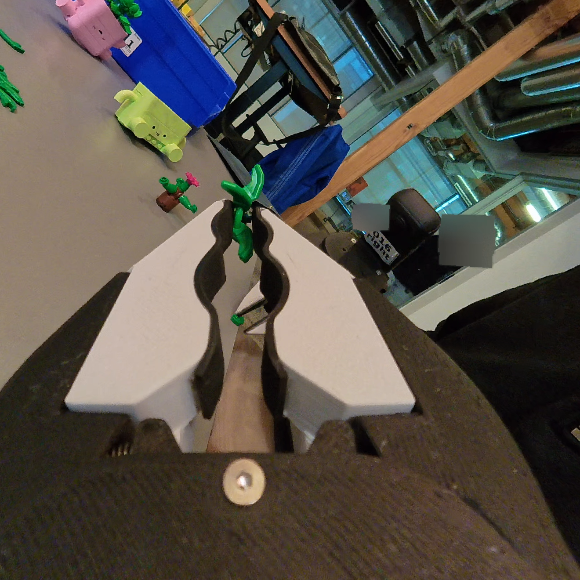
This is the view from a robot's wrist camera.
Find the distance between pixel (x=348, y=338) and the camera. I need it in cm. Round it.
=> ~8 cm.
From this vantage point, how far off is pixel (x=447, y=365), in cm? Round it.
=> ~8 cm.
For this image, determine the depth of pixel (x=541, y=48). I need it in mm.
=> ~2470 mm.
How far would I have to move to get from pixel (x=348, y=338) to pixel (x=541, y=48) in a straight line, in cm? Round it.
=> ~341 cm.
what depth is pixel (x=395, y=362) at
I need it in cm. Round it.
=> ~8 cm.
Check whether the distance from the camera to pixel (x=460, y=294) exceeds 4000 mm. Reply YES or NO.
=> NO.
